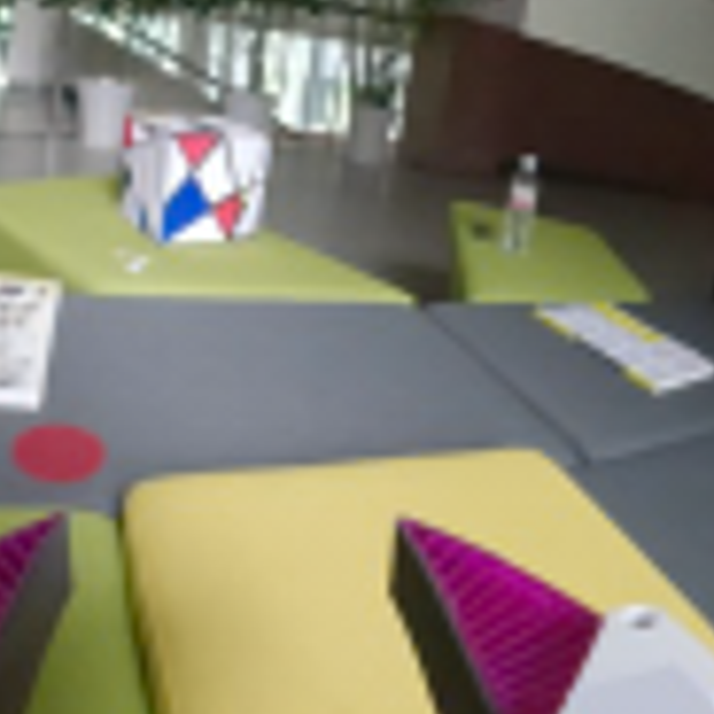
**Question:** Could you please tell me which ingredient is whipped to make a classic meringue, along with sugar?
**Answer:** Egg whites

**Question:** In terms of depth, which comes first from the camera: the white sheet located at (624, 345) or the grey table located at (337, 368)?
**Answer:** Of the white sheet located at (624, 345) and the grey table located at (337, 368), nearest the camera position is the grey table.

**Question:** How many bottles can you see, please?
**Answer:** One

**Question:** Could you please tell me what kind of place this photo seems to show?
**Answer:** An indoor lounge area

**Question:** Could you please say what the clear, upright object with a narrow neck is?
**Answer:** A plastic bottle

